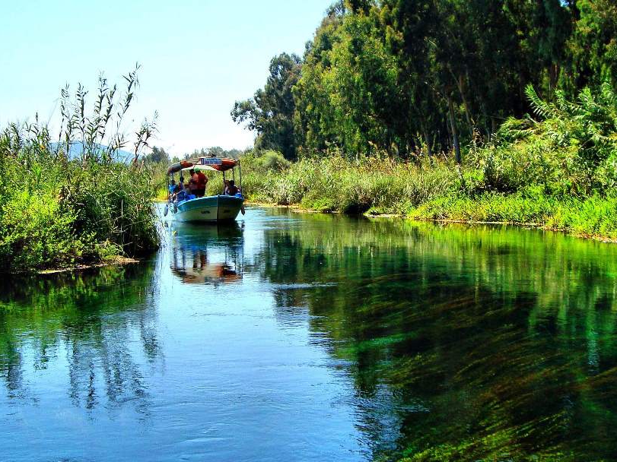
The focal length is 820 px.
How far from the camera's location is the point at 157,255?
21.9m

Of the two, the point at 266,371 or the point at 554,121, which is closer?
the point at 266,371

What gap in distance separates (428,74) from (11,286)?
3048cm

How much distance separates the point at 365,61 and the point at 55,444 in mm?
41451

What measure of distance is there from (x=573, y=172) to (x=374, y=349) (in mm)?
19879

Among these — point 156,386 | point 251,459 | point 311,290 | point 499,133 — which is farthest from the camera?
point 499,133

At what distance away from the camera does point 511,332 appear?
10777 millimetres

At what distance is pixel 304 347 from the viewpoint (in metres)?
10.2

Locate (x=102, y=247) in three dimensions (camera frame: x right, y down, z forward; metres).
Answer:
(-4.77, 0.38, 18.95)

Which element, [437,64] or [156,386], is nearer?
[156,386]

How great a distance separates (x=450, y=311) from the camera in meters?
12.4

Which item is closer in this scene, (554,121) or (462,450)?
(462,450)

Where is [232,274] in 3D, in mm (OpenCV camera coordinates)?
(-1666, 958, 17935)

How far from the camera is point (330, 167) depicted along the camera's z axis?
46.4m

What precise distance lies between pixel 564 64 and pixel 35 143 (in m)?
23.3

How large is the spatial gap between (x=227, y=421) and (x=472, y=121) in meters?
37.2

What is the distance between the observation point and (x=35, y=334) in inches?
442

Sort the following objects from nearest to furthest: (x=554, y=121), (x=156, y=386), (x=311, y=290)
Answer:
1. (x=156, y=386)
2. (x=311, y=290)
3. (x=554, y=121)

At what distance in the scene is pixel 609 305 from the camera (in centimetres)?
1272

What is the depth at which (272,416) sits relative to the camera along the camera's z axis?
743cm

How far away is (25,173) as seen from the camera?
1849cm

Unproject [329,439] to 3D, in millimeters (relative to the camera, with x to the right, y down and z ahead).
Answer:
(177, 1733, 6797)

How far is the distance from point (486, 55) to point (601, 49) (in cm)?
923
